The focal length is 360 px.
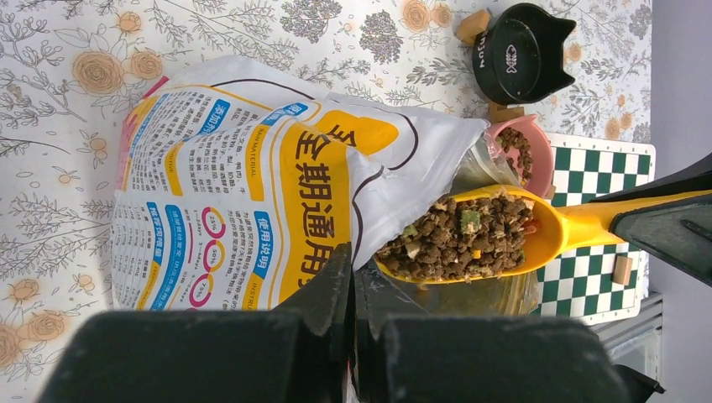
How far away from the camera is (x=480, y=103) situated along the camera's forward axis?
51.2cm

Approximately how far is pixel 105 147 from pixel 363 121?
0.984 feet

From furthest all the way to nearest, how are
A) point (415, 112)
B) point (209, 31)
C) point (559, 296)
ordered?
point (559, 296) → point (209, 31) → point (415, 112)

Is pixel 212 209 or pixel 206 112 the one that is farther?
pixel 206 112

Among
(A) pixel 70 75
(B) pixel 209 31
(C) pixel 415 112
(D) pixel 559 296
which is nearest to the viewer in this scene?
(C) pixel 415 112

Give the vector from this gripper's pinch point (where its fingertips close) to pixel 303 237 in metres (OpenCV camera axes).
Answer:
(-0.021, -0.005, 0.008)

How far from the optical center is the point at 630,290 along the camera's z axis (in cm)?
69.7

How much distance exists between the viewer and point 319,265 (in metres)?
0.15

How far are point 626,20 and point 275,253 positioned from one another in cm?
75.9

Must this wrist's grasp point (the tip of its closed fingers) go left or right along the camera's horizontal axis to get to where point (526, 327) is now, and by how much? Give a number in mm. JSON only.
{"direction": "right", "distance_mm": 18}

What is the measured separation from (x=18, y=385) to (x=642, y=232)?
51.8 cm

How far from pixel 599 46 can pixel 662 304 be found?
0.55 meters

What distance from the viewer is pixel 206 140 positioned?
0.19 metres

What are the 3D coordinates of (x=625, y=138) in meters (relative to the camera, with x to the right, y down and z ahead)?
(0.486, -0.122, 0.649)

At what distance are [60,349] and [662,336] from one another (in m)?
1.03

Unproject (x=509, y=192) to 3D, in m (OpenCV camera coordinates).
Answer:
(0.086, -0.007, 0.205)

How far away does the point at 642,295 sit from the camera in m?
0.72

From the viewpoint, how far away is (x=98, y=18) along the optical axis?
1.080ft

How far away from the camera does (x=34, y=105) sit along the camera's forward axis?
317 millimetres

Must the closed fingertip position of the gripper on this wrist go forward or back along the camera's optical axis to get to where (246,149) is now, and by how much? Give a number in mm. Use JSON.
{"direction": "forward", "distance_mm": 22}

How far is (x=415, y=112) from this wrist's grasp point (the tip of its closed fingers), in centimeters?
6.9

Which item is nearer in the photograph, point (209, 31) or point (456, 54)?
point (209, 31)

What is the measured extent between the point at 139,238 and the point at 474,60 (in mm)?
438

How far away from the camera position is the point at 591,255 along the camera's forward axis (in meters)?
0.64

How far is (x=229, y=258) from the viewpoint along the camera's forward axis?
18.5cm

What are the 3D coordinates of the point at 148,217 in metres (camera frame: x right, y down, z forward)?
(-0.133, 0.008, 0.227)

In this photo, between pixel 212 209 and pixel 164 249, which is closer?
pixel 212 209
